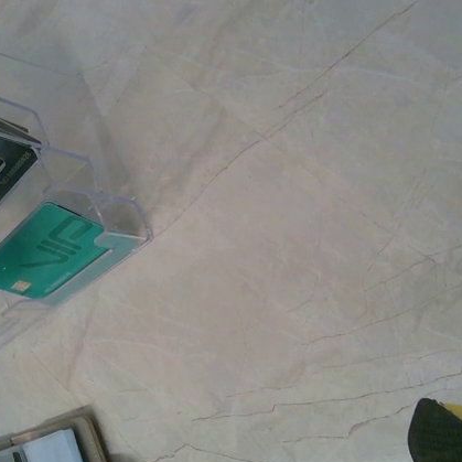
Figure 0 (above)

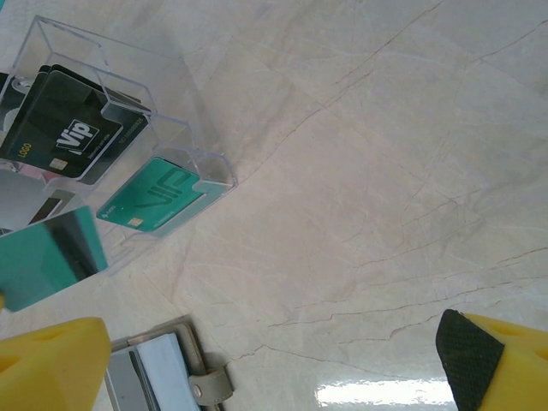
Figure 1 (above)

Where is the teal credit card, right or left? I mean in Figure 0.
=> Left.
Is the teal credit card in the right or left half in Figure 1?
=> Left.
